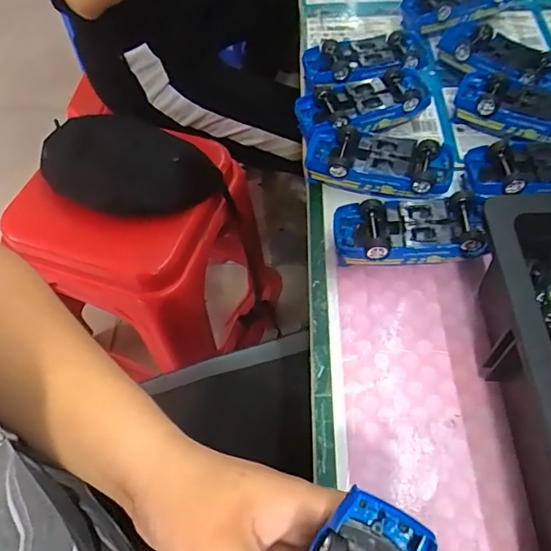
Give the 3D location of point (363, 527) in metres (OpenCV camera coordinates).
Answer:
(0.045, 0.131, 0.256)

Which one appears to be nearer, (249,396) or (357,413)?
(357,413)

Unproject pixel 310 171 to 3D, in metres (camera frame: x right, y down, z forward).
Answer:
(0.033, -0.098, 0.467)

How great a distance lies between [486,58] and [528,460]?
436 mm

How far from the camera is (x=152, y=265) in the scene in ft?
2.25

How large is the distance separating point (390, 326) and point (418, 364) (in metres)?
0.04

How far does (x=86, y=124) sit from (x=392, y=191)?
51.0 centimetres

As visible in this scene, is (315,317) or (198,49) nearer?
(315,317)

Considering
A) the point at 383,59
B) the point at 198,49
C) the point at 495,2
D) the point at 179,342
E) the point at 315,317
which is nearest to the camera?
the point at 315,317

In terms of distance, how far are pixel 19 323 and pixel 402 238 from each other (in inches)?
11.45

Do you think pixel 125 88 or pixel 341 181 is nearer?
pixel 341 181

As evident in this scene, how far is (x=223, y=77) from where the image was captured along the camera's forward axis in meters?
1.17

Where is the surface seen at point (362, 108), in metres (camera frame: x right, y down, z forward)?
(0.087, -0.167, 0.495)

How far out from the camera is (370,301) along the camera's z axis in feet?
1.38

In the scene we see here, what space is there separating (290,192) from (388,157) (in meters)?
0.87

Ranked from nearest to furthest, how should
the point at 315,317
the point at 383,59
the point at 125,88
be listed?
the point at 315,317
the point at 383,59
the point at 125,88

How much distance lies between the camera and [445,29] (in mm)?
638

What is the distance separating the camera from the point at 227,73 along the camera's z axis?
1.14 m

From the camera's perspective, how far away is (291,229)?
1.31m

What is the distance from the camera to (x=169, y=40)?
3.595 feet

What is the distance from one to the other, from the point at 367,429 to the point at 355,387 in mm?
32

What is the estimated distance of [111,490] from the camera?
27.8 cm

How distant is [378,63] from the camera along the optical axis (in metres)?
0.55
